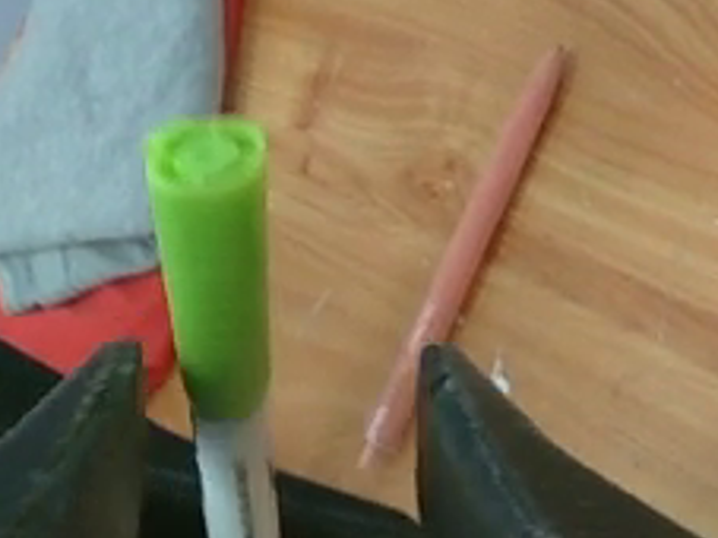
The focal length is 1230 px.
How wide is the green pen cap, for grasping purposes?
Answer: 1.1 cm
